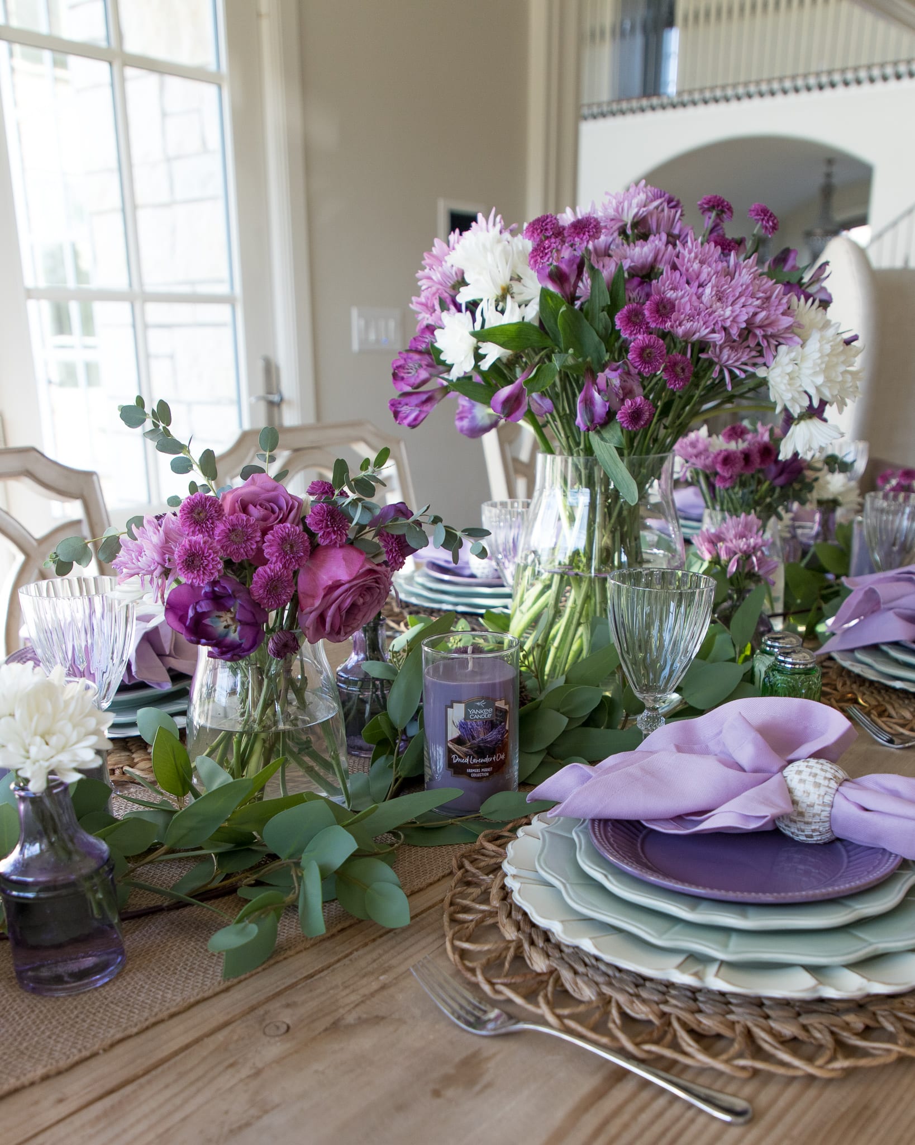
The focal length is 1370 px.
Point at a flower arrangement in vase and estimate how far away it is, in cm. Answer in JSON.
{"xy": [615, 367], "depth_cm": 113.2}
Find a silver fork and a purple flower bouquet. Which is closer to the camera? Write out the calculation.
Silver fork: at (509, 1025), depth: about 79.0 cm
Purple flower bouquet: at (269, 597), depth: about 92.9 cm
Comparison: 79.0 < 92.9
Answer: silver fork
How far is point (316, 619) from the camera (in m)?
0.951
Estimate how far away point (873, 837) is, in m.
0.867
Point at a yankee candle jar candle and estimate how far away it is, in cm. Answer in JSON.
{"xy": [470, 714], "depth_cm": 99.7}
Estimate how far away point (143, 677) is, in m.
1.205
